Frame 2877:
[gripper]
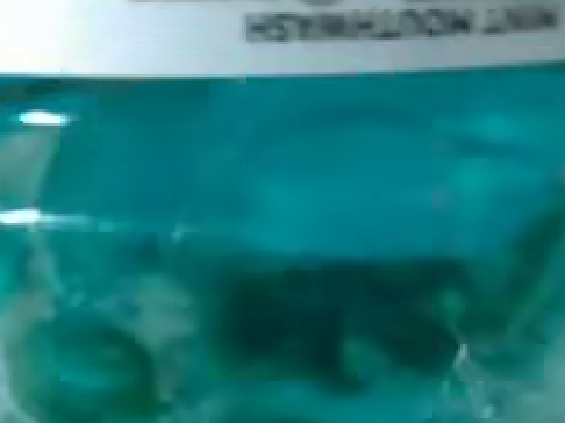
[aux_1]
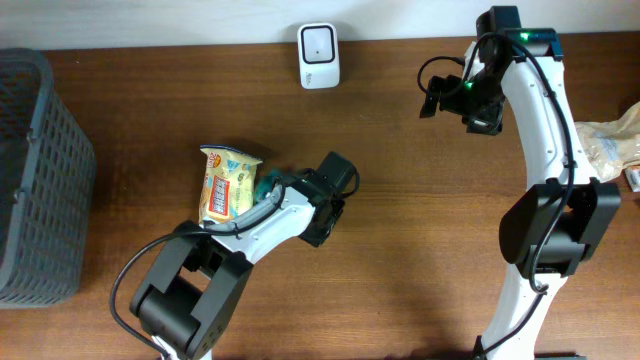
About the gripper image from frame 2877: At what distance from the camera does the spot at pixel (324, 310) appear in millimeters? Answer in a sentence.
Its depth is about 48 mm.
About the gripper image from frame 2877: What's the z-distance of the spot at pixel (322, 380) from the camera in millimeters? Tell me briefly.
51 mm.
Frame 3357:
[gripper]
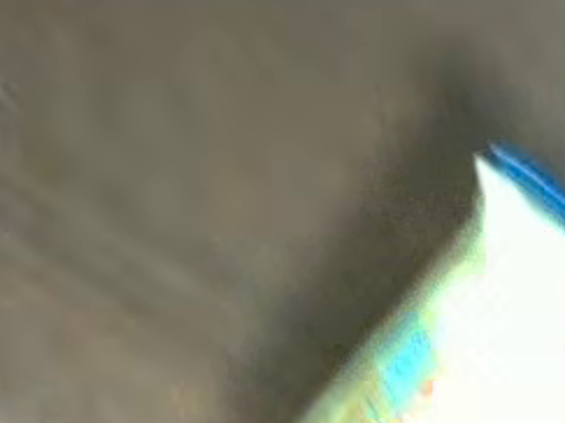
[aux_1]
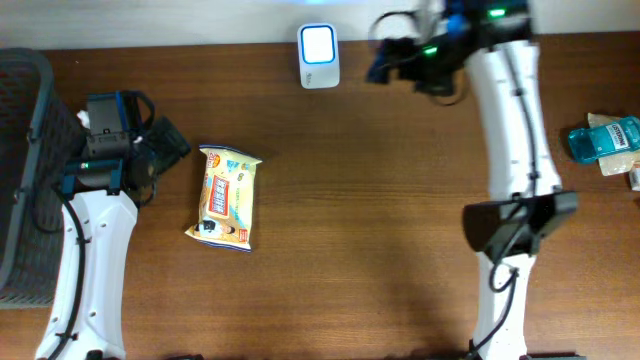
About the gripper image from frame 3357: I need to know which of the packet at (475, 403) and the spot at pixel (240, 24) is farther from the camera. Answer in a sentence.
The spot at pixel (240, 24), it's more distant.
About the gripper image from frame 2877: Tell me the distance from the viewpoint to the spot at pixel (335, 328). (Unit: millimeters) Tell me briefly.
Depth: 49 mm.
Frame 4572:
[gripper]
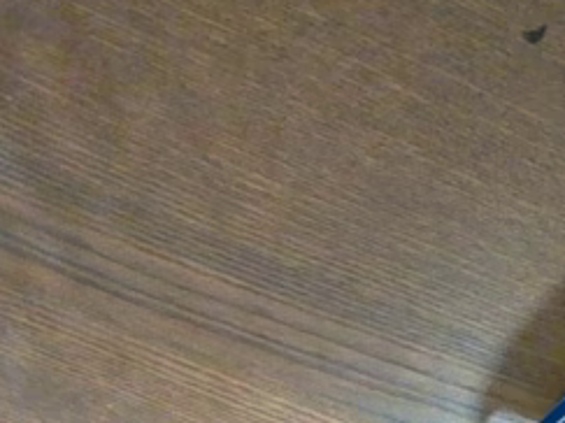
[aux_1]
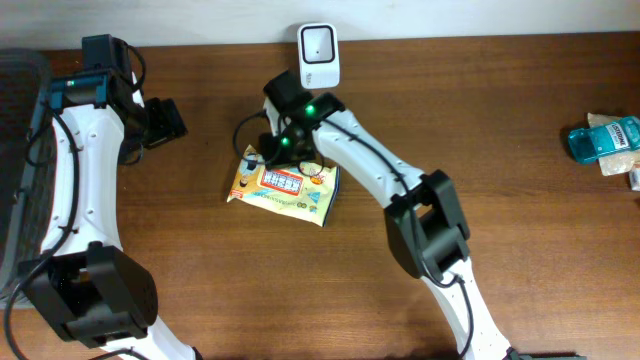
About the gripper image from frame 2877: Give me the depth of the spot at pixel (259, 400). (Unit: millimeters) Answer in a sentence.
That's 52 mm.
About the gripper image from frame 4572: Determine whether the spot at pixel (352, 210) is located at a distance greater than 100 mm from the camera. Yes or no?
Yes.
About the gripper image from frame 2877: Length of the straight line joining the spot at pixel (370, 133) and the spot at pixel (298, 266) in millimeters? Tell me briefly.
Somewhere around 9 mm.
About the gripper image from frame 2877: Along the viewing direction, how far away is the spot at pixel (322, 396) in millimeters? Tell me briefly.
51 mm, roughly.
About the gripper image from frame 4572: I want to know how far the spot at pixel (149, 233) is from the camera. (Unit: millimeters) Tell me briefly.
About 275 mm.
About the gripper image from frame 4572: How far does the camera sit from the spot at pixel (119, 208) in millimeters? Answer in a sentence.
That's 273 mm.
